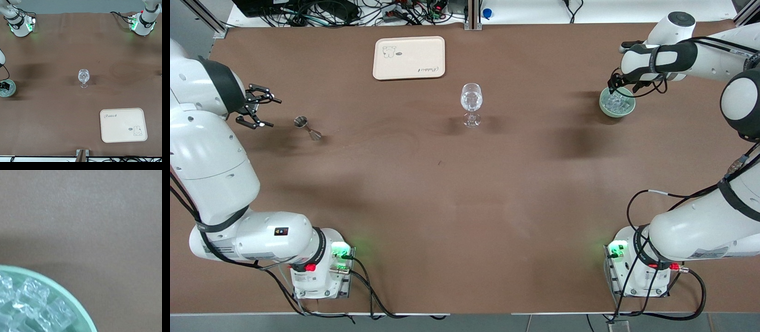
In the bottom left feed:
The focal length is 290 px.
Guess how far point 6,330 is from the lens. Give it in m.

0.191 m

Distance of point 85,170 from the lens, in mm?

219 mm

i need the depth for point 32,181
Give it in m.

0.212 m

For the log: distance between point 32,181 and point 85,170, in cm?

4.0 cm

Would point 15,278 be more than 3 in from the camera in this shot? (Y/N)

Y

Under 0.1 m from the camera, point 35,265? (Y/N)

N

